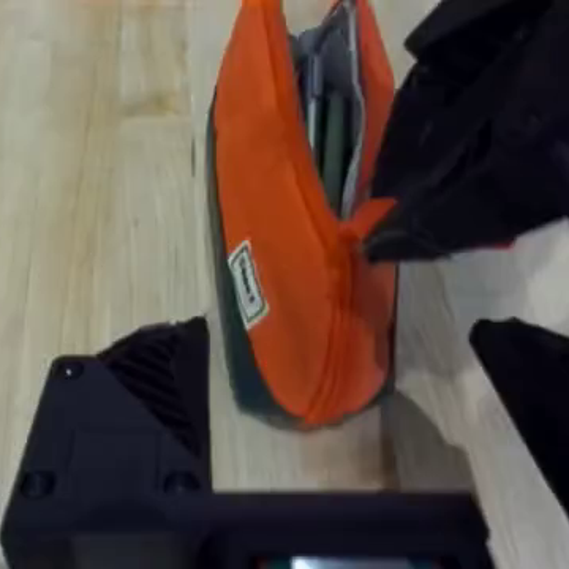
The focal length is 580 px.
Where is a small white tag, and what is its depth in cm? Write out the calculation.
Position in the image: (253, 305)
Opposite edges: (236, 248), (257, 321)
Size in pixels = √((257 - 236)² + (321 - 248)²) = 76 px
Physical size ≈ 3.4 cm
Depth = focal length × physical size / size in pixels = 580 × 3.4 / 76 = 25.9 cm
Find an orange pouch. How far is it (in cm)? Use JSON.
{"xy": [305, 297], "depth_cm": 22.1}
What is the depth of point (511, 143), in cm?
12.8
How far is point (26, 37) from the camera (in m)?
0.40
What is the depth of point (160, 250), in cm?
32.2
